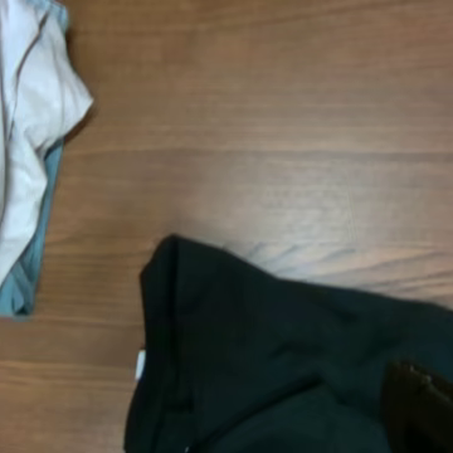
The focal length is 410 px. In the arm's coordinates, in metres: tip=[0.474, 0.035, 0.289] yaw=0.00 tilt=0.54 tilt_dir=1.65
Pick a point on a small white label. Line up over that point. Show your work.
Small white label: pixel (140, 365)
Spot straight below the gripper: (202, 289)
Gap right in the image ≈ -0.058 m
Gap up in the image ≈ -0.072 m
Image right, in the arm's axes = (cos(yaw), sin(yaw)) = (cos(0.00), sin(0.00)) = (1.000, 0.000)
Image up, in the arm's axes = (-sin(yaw), cos(yaw)) = (0.000, 1.000)
Move = gap right · image right + gap up · image up = -0.058 · (1.000, 0.000) + (-0.072) · (0.000, 1.000) = (-0.058, -0.072) m
Goal = tip + move = (0.474, 0.035) + (-0.058, -0.072) = (0.416, -0.037) m
Length of the move = √((-0.058)² + (-0.072)²) = 0.092 m
Lined up to begin with (within 0.02 m)? 0.092 ≥ 0.02, so no
